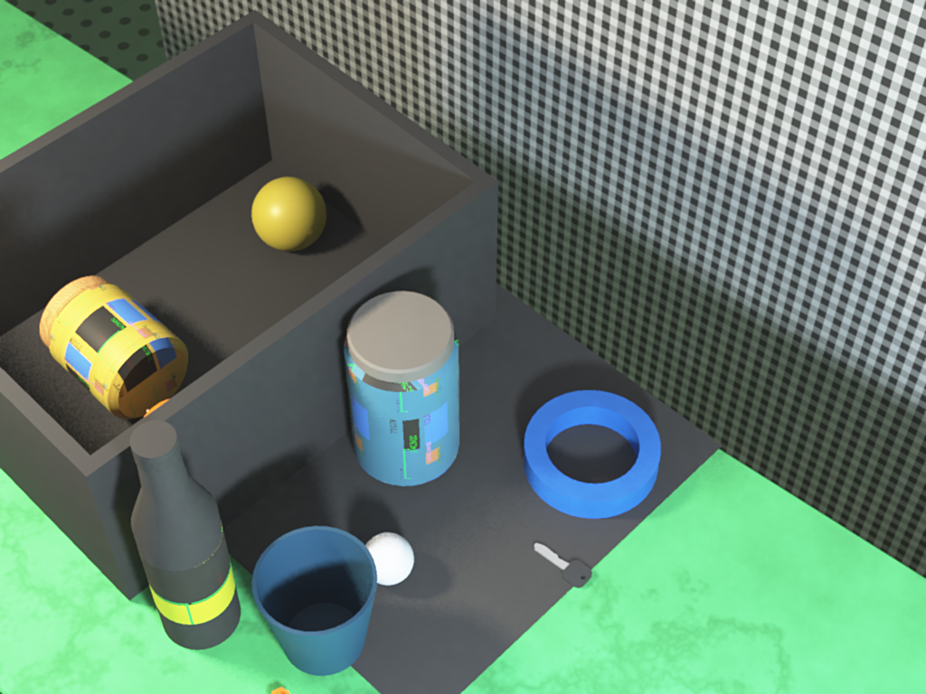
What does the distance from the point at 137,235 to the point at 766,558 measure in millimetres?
625

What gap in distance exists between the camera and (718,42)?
56.61 inches

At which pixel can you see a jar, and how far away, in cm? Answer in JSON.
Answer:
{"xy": [403, 388], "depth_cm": 114.2}

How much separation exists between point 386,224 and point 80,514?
40.0 centimetres

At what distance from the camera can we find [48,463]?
1.112 m

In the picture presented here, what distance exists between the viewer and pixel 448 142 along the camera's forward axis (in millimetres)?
1830

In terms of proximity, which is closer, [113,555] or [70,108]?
[113,555]

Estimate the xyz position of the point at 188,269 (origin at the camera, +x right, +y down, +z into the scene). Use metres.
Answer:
(-0.247, -0.070, 1.390)

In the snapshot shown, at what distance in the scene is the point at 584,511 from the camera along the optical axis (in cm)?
122.0

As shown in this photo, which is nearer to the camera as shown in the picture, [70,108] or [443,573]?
[443,573]

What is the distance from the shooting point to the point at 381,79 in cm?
184.2

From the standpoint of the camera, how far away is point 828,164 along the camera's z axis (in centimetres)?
144.1

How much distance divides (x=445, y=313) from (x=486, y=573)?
20.6cm

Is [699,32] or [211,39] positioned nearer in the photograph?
[211,39]

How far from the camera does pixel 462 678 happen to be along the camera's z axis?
3.741ft

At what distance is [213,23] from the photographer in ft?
6.616

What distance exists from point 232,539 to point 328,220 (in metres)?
0.347

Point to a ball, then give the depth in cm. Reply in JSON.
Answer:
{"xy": [391, 558], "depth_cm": 116.2}

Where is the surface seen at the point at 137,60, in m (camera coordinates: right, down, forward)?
(-0.530, -0.468, 2.515)
